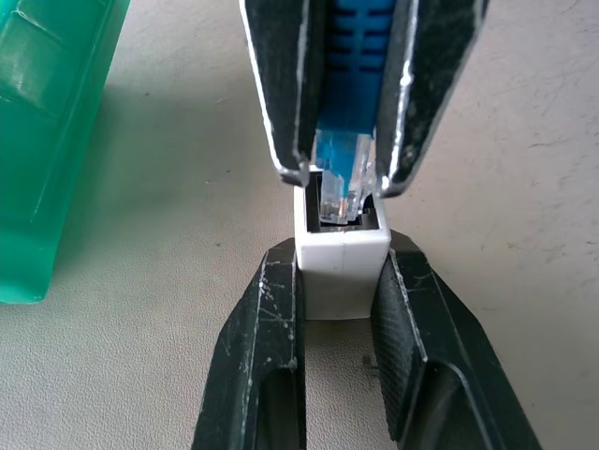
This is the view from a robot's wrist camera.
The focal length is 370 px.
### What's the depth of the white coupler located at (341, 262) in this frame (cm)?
About 7.4 cm.

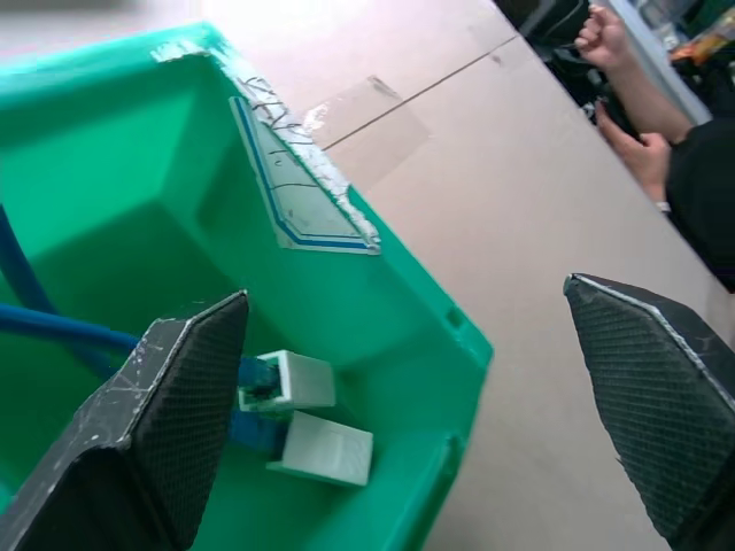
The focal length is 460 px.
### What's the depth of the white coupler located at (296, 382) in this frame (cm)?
About 16.7 cm.

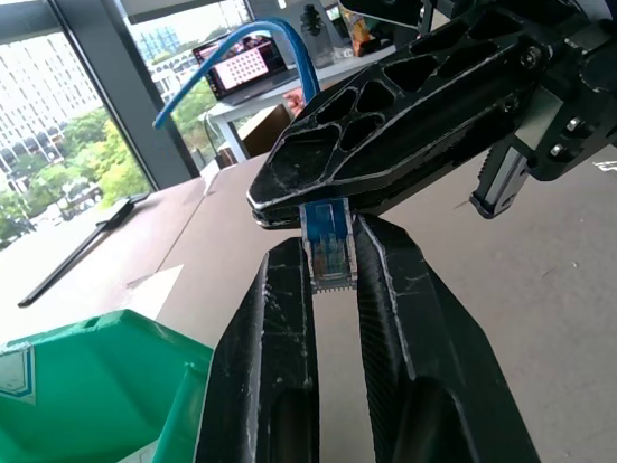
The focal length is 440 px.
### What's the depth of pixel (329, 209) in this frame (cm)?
About 9.5 cm.

